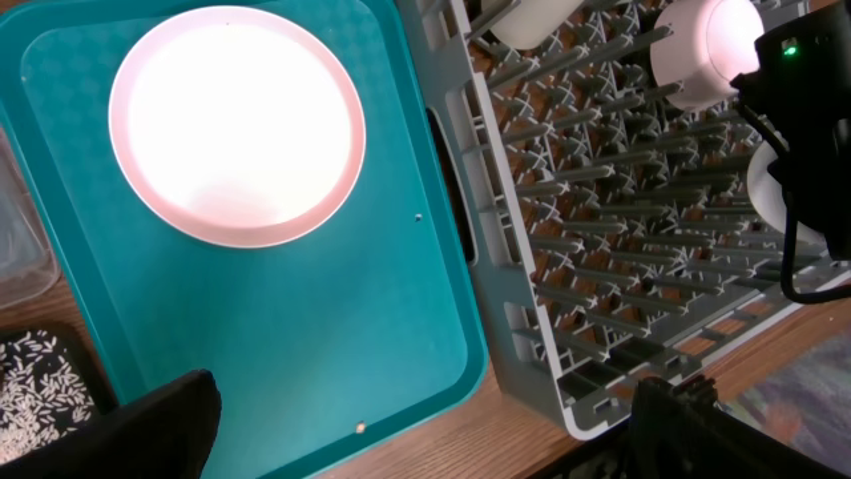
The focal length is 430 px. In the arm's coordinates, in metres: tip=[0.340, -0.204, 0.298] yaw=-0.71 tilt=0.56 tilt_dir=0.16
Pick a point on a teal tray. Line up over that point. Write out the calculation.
Teal tray: pixel (326, 321)
Spot straight below the gripper: (295, 265)
Offset right in the image ≈ 0.026 m
Offset up in the image ≈ -0.050 m
Image right, in the arm's axes = (cos(yaw), sin(yaw)) = (cos(-0.71), sin(-0.71)) = (0.758, -0.652)
Image up, in the arm's axes = (-sin(yaw), cos(yaw)) = (0.652, 0.758)
Move = offset right × image right + offset up × image up = 0.026 × (0.758, -0.652) + (-0.050) × (0.652, 0.758) = (-0.013, -0.055) m
Goal = tip + move = (0.340, -0.204) + (-0.013, -0.055) = (0.327, -0.259) m
Distance to move = √((-0.013)² + (-0.055)²) = 0.057 m
Lined up to begin with (within 0.02 m)? 0.057 ≥ 0.02, so no
